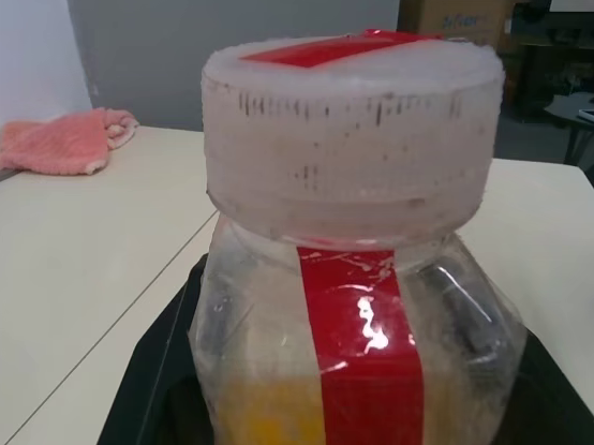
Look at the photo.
point 23,121 depth	629 mm.
Distance (point 139,309, point 78,133)	403 mm.
far object point 137,131 vs point 91,374	Point 137,131.
point 78,133 depth value	603 mm.
closest between point 528,382 and point 139,309	Point 528,382.
